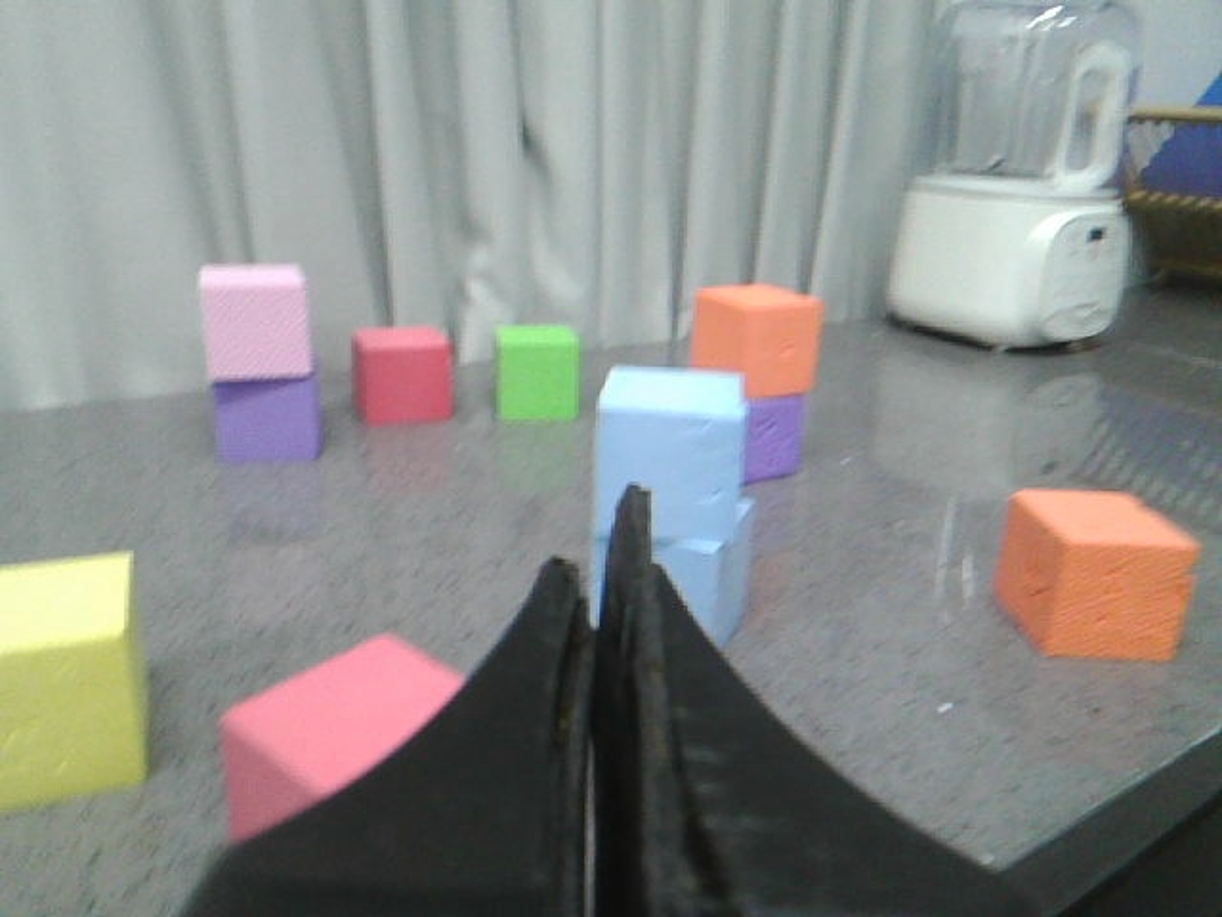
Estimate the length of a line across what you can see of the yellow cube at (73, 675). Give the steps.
True size ~ 8.4 cm
Edges: (73, 558), (73, 795)
Size in pixels = 795 - 558 = 237 px
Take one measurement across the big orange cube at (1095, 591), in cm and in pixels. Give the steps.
True size ~ 8.3 cm
Edges: (1092, 655), (1100, 491)
Size in pixels = sqrt((1100 - 1092)**2 + (655 - 491)**2) = 164 px
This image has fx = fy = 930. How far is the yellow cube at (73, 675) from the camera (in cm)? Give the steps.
Distance = focal length * true size / size in pixels = 930 * 8.4 / 237 = 33.0 cm
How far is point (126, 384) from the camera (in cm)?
71.7
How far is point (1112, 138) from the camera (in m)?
0.992
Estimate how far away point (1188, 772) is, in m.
0.383
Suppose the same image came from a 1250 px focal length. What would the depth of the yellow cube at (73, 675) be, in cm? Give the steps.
Distance = focal length * true size / size in pixels = 1250 * 8.4 / 237 = 44.3 cm
